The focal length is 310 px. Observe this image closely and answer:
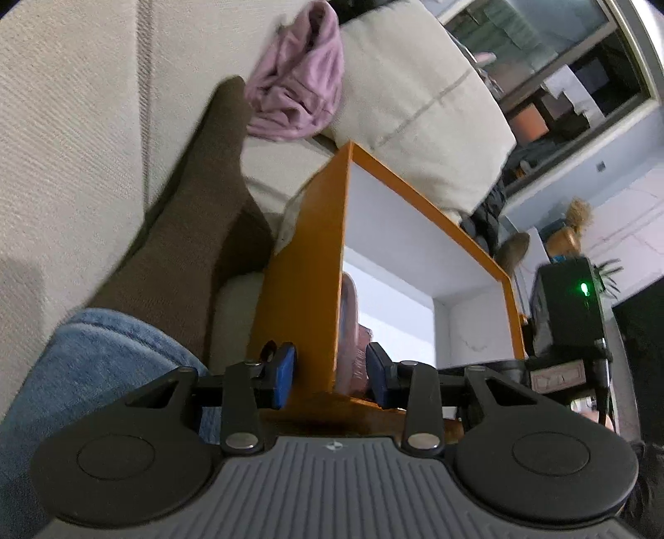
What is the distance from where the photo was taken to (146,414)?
6.3 cm

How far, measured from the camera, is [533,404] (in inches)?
2.66

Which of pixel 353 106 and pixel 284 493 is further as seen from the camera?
pixel 353 106

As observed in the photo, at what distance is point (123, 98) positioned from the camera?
0.142 metres

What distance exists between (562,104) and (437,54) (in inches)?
136.18

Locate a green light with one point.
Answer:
(584, 288)

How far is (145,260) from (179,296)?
3.7 cm

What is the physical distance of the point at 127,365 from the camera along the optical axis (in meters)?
0.122

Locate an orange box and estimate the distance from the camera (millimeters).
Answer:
[303,286], 198 millimeters

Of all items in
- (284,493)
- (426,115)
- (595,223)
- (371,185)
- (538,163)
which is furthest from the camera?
(538,163)

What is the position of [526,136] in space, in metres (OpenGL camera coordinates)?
(2.452, 1.784, -3.070)

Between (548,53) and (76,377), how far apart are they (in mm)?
3199

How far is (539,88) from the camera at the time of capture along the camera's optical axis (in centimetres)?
258.9

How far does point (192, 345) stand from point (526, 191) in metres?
3.139

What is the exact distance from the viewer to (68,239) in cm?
13.3

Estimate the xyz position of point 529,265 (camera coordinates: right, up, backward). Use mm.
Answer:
(1787, 109, -2408)

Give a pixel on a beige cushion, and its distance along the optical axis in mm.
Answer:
(415,104), 437 mm

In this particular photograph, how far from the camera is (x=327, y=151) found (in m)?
0.439

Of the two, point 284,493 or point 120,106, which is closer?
point 284,493

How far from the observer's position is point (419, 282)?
0.411 metres

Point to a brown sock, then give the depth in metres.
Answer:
(195, 216), 0.231 metres

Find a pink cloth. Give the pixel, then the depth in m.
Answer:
[299,79], 0.333 m
